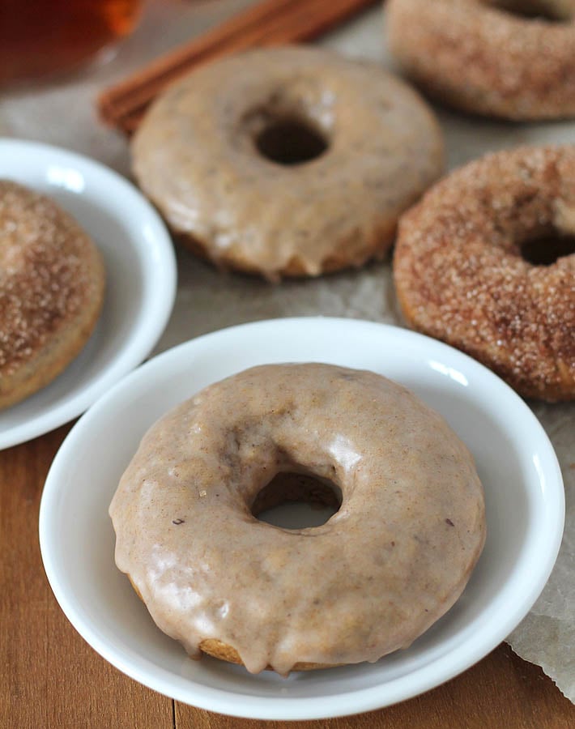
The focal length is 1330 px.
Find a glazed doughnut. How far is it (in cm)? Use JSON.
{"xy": [298, 568], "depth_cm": 28.0}
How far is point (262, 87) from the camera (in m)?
0.419
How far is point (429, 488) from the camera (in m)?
0.293
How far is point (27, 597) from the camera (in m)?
0.320
